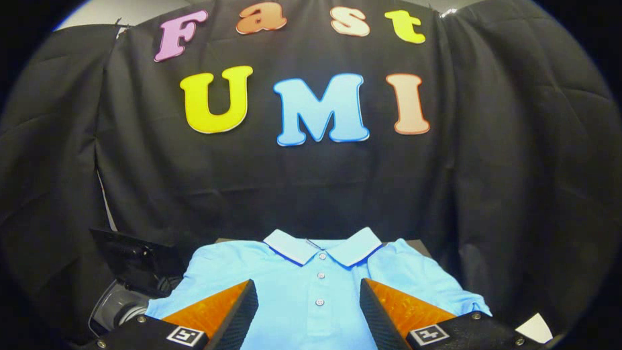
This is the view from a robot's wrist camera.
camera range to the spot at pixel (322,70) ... 30.4 inches
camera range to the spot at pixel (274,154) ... 33.3 inches
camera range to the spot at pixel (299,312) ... 7.4 inches
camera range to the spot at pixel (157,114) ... 29.6 inches
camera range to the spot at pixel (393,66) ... 29.5 inches
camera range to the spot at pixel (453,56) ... 26.4 inches
